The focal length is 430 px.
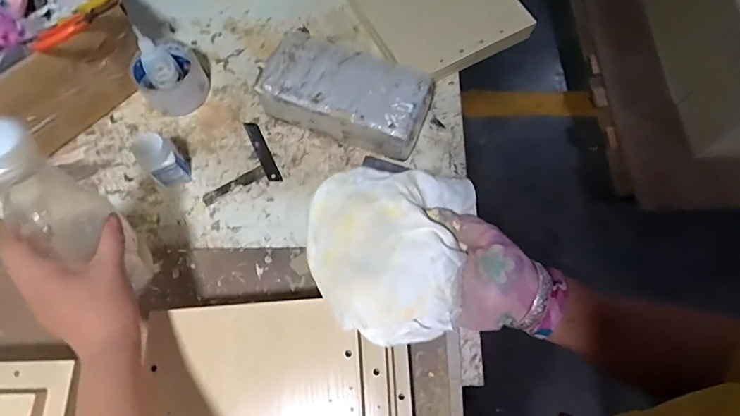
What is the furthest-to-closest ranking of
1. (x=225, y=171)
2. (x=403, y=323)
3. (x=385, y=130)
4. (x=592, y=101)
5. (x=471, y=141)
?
(x=471, y=141), (x=592, y=101), (x=225, y=171), (x=385, y=130), (x=403, y=323)

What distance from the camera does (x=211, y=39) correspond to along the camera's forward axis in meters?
0.644

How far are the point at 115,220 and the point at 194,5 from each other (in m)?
0.434

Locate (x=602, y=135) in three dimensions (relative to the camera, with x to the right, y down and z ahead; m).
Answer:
(0.809, -0.253, 1.501)

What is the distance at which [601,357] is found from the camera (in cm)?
37.8

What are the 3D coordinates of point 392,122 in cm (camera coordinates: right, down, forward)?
(2.7, -10.1, 51.0)

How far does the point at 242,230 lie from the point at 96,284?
20.3 cm

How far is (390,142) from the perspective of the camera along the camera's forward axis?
52.1 cm

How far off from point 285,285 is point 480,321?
225 millimetres

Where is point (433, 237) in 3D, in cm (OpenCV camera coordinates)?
(5.1, 2.4, 34.4)

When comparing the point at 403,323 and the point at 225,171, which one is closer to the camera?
the point at 403,323

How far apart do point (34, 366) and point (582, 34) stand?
1.787 metres

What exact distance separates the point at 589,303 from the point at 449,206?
146mm

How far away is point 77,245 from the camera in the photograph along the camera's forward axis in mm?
360

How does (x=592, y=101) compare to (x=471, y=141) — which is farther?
(x=471, y=141)

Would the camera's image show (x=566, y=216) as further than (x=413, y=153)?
Yes

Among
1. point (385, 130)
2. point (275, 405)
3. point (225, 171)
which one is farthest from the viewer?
point (225, 171)

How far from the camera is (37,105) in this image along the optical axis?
52.4cm

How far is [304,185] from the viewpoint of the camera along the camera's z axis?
557mm

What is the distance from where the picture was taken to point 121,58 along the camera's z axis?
22.14 inches

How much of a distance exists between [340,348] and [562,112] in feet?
5.085

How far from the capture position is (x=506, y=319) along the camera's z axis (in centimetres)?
37.0

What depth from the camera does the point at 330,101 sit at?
52.3cm
